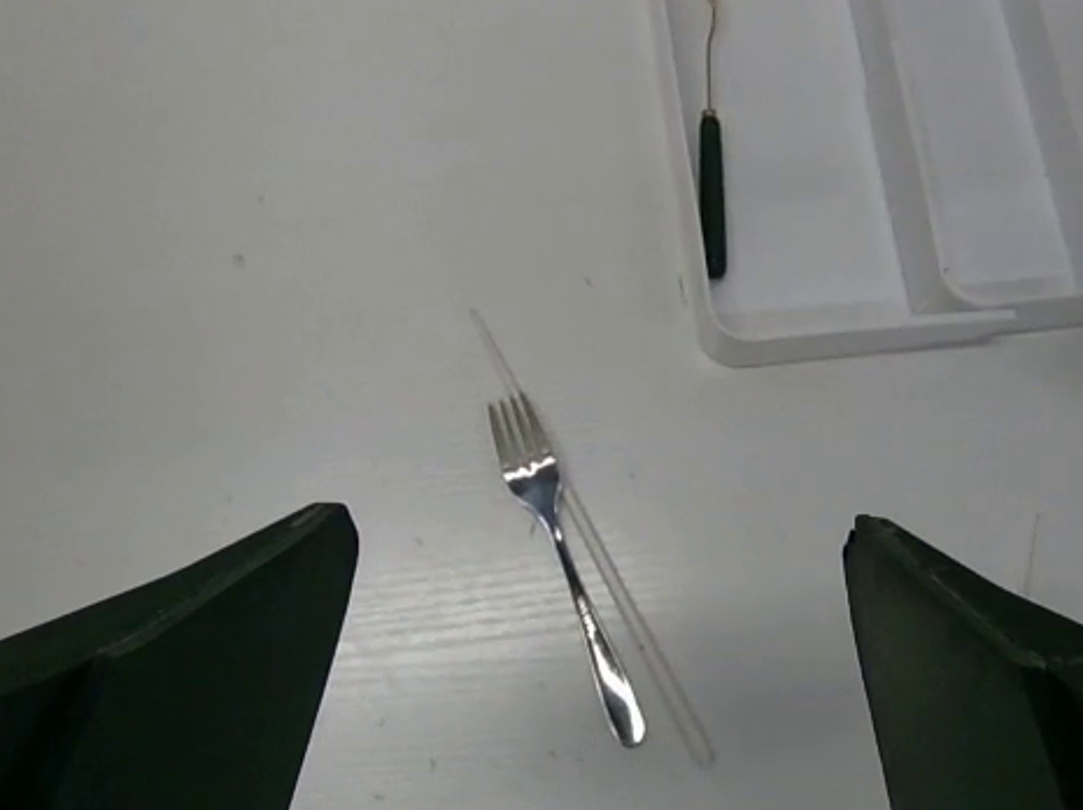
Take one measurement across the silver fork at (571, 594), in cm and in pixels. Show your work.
Actual span ~ 16.5 cm
Edge pixels: (506, 398), (623, 747)
Span in the image = sqrt((623 - 506)**2 + (747 - 398)**2) = 368 px
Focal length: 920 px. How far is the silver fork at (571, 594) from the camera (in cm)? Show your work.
Distance from the camera = focal length * actual span / span in the image = 920 * 16.5 / 368 = 41.2 cm
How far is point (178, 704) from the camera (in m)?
0.094
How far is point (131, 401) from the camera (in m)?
0.425
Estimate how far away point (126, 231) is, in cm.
44.4
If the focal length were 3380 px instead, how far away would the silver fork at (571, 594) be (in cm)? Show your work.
Distance from the camera = focal length * actual span / span in the image = 3380 * 16.5 / 368 = 151.5 cm
